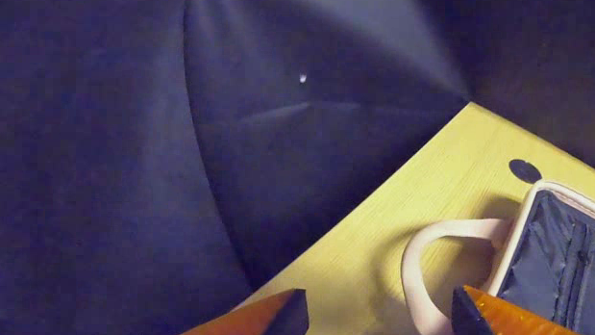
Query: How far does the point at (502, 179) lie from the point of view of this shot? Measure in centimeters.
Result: The camera sees the point at (502, 179) at a depth of 31 cm.
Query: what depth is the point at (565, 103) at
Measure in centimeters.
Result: Along the camera's viewing axis, the point at (565, 103) is 29 cm out.
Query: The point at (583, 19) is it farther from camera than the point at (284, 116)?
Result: No
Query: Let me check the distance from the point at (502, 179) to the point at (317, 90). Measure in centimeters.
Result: The point at (317, 90) lies at a distance from the point at (502, 179) of about 30 cm.
